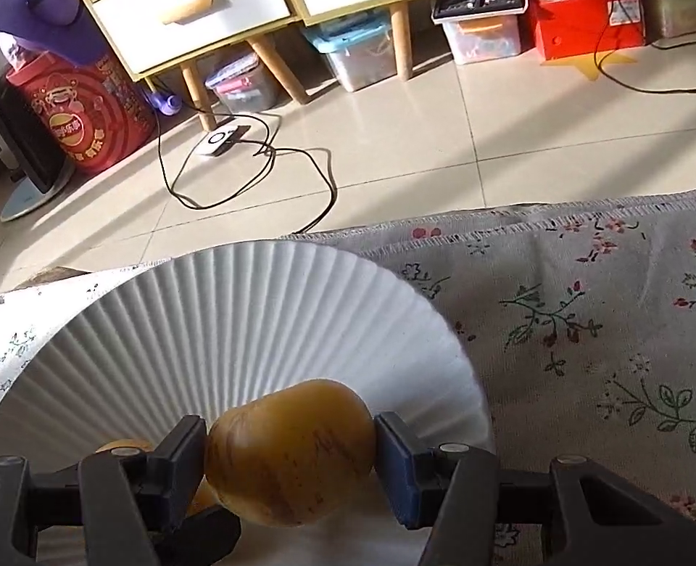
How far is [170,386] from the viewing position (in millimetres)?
216

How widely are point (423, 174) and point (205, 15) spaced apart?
513 mm

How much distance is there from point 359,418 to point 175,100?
109.7cm

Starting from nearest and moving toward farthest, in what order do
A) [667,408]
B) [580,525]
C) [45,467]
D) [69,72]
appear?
[580,525], [667,408], [45,467], [69,72]

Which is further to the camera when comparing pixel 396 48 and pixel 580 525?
pixel 396 48

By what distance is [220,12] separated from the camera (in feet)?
2.945

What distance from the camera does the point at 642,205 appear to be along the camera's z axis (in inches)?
8.62

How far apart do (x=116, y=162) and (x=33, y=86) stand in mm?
283

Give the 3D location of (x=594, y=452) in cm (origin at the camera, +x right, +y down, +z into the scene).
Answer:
(8.3, 5.4, 15.9)

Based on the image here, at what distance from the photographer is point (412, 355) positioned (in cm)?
17.2

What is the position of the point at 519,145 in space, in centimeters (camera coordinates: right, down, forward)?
(26.7, -21.1, 78.8)

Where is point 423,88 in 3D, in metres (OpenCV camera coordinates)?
(0.149, -0.370, 0.983)

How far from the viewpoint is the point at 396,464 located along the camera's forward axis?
0.110 meters

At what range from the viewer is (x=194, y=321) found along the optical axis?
0.222 m

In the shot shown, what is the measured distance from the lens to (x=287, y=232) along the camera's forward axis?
822 mm

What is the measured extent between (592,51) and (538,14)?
0.129 metres

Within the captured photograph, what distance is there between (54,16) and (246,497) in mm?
1171

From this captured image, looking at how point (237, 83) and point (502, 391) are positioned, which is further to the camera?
point (237, 83)

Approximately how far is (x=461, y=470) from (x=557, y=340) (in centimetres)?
11.5

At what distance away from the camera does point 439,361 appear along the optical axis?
0.536 ft

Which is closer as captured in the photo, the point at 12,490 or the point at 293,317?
the point at 12,490

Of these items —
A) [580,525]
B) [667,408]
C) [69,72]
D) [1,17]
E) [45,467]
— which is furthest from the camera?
[69,72]

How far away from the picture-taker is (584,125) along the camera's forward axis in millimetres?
775
